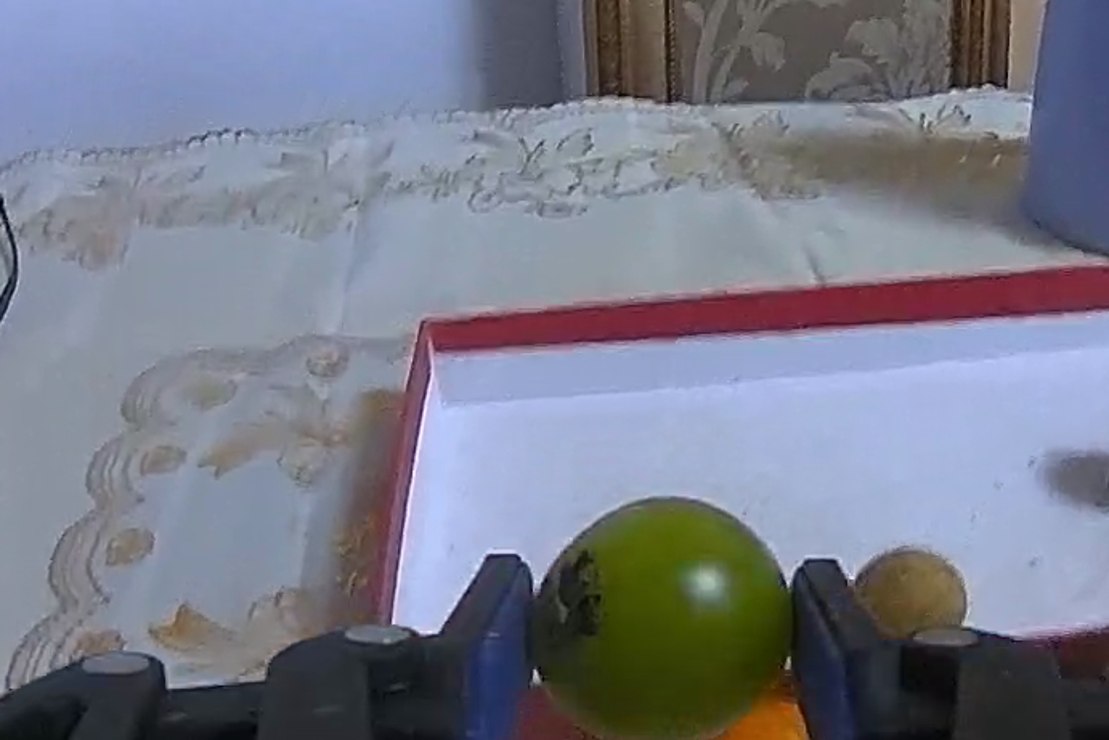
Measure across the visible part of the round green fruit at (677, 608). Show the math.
Physical size ≈ 3.2 cm
Endpoints: (564, 711), (757, 537)
Size in pixels = √((757 - 564)² + (711 - 537)²) = 260 px
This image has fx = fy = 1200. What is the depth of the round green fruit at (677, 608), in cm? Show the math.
Depth = focal length × physical size / size in pixels = 1200 × 3.2 / 260 = 14.8 cm
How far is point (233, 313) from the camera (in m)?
0.501
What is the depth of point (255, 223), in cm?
59.0
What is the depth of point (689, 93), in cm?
102.4
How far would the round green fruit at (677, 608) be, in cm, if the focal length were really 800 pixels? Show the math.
Depth = focal length × physical size / size in pixels = 800 × 3.2 / 260 = 9.8 cm
